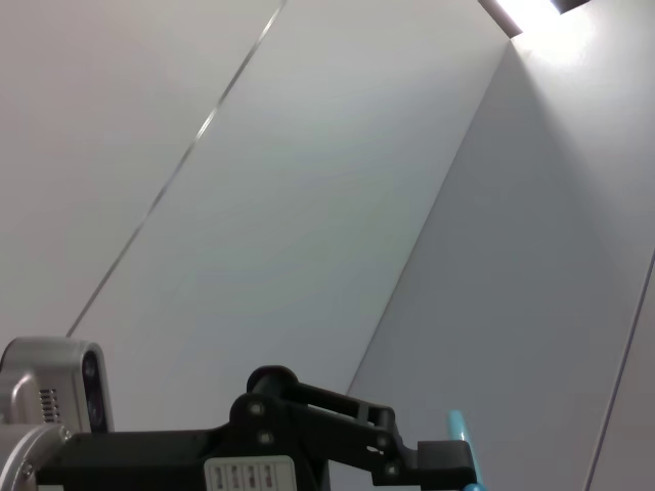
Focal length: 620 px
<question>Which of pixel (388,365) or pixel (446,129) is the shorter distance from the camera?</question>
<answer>Pixel (388,365)</answer>
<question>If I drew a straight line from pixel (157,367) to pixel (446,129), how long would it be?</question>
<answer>590 mm</answer>
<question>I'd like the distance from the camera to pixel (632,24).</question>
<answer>851 mm</answer>
